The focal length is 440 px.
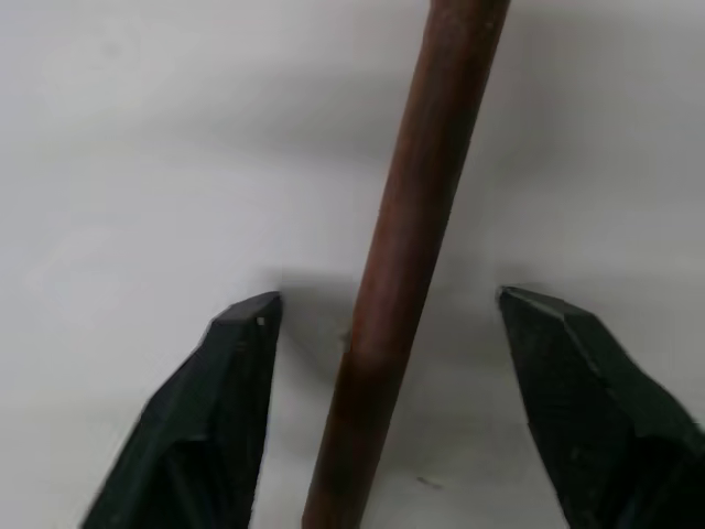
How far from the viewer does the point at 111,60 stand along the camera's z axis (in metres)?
0.109

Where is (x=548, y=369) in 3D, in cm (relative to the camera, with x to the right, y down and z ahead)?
(3.7, 2.0, 7.9)

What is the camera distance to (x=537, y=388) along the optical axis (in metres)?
0.083

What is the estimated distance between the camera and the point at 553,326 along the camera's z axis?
0.078m

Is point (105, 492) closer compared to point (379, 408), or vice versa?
point (105, 492)

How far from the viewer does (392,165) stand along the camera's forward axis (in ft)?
0.269

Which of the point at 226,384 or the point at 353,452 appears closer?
the point at 226,384

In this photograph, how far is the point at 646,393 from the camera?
0.063 m

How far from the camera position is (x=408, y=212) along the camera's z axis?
0.080 meters

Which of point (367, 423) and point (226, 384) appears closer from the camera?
point (226, 384)

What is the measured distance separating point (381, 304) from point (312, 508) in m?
0.051

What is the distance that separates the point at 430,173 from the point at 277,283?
5.1cm

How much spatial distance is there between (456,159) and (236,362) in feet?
0.176

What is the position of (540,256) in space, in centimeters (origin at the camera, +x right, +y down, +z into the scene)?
(4.6, -0.2, 10.2)

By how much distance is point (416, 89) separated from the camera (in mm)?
78

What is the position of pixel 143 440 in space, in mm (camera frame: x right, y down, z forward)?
(-30, 26, 62)

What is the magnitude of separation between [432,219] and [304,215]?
0.133 ft

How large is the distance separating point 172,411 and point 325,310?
5.2 centimetres

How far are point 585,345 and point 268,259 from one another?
0.243ft

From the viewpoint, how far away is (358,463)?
9.1cm

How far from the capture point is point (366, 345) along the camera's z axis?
0.086 m
